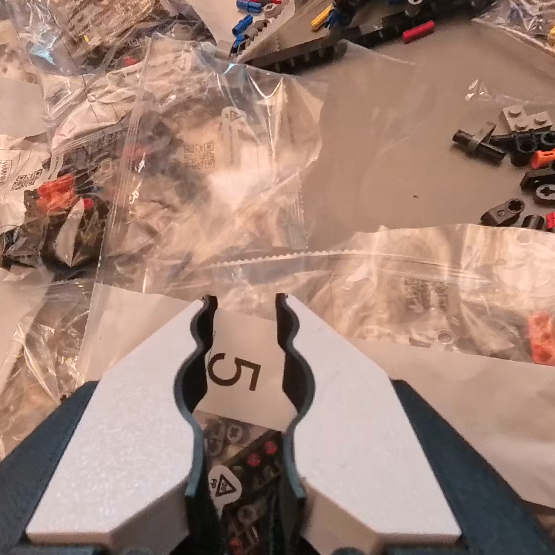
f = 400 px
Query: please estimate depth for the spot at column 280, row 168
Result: Roughly 0.220 metres.
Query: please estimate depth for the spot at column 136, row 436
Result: Roughly 0.073 metres.
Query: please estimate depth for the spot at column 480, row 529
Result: Roughly 0.060 metres.
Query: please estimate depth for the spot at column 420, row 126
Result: Roughly 0.219 metres.
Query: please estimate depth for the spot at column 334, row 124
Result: Roughly 0.229 metres.
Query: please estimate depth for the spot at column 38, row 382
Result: Roughly 0.185 metres.
